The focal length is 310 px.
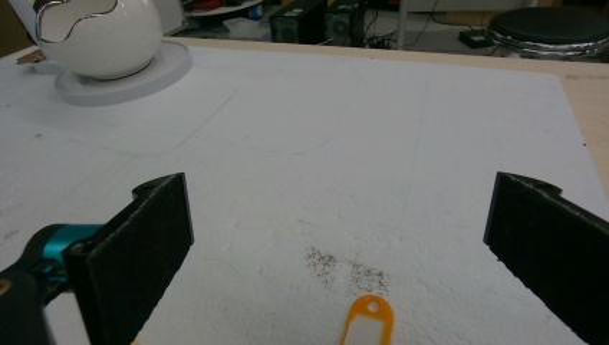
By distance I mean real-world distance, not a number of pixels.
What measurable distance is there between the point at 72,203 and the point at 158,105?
0.473 ft

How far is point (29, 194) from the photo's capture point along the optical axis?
252mm

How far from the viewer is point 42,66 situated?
44.6cm

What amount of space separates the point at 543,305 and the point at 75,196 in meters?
0.320

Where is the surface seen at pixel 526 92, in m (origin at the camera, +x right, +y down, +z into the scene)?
(0.215, -0.077, 0.300)

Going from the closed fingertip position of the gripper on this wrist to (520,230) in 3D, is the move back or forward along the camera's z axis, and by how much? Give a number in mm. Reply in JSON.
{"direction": "back", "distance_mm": 32}

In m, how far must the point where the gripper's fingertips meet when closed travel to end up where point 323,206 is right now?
0.106

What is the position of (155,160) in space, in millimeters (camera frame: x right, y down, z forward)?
(-130, -10, 272)

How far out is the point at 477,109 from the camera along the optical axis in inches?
11.24

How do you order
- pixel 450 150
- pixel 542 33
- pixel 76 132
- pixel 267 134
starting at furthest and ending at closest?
pixel 542 33 → pixel 76 132 → pixel 267 134 → pixel 450 150

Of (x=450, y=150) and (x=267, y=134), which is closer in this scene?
(x=450, y=150)

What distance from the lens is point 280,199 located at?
22.6 cm

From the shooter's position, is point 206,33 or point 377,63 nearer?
point 377,63

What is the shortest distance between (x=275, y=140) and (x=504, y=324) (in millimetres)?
205

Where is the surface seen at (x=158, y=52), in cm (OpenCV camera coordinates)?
(-20.2, -16.5, 43.0)

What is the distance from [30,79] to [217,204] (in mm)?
414

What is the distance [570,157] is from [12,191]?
0.443m

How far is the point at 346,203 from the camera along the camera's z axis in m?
0.218

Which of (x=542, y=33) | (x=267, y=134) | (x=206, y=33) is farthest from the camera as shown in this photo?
(x=206, y=33)

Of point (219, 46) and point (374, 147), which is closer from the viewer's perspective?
point (374, 147)

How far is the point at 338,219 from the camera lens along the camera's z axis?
208mm

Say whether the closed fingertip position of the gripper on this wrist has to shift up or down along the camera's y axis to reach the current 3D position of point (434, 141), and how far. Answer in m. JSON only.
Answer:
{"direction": "up", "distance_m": 0.032}

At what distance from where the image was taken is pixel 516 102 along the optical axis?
28.9 cm

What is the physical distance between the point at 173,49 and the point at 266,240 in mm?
354

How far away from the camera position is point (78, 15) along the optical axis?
0.391 m

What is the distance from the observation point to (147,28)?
0.356 m

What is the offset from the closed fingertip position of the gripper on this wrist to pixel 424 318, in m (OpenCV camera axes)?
(0.052, 0.067, 0.045)
